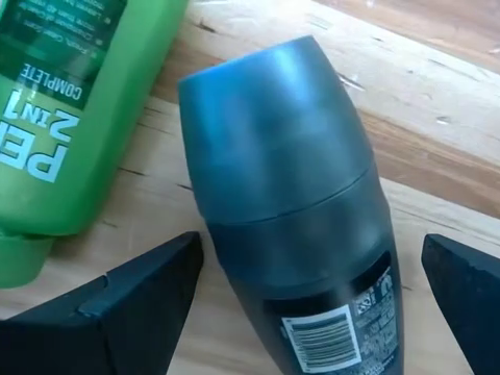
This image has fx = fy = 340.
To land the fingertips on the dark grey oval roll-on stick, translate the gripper 0.8 centimetres left, 3.1 centimetres up and 3.0 centimetres back.
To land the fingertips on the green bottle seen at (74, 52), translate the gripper 6.0 centimetres left, 5.9 centimetres up and 0.8 centimetres back.
